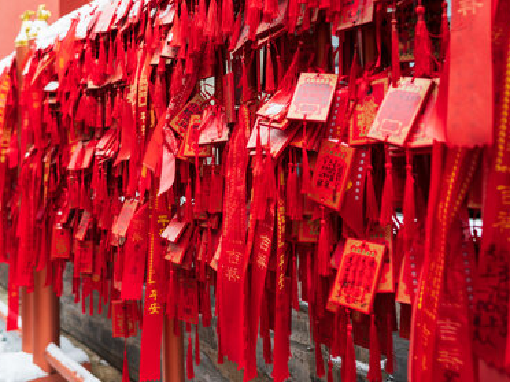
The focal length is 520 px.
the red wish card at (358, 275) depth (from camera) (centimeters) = 75.6
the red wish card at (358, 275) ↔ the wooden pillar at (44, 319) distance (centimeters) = 127.1
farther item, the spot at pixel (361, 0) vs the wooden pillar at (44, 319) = wooden pillar at (44, 319)
